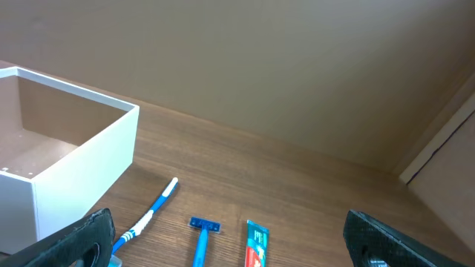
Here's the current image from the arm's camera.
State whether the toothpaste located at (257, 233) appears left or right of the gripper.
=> Right.
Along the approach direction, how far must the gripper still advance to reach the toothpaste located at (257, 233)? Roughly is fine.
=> 168 millimeters.
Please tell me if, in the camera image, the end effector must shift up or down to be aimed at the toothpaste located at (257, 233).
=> Down.
